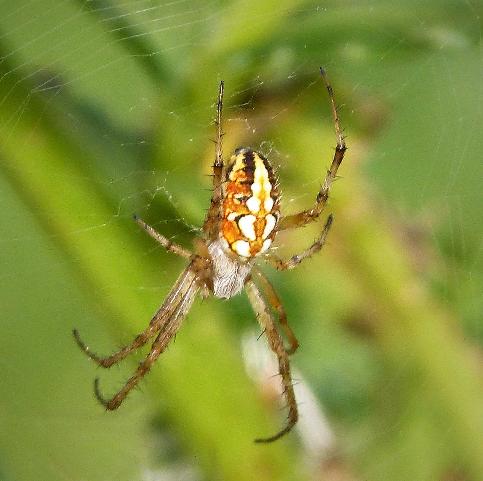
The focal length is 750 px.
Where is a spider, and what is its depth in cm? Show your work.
Pixel: (233, 258)
Edge pixels: (117, 406), (325, 76)
Size in pixels = sqrt((325 - 117)**2 + (406 - 76)**2) = 390 px
Real size ~ 2.2 cm
Depth = focal length * real size / size in pixels = 750 * 2.2 / 390 = 4.2 cm
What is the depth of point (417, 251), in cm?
5.2
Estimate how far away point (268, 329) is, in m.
0.047
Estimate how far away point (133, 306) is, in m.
0.040
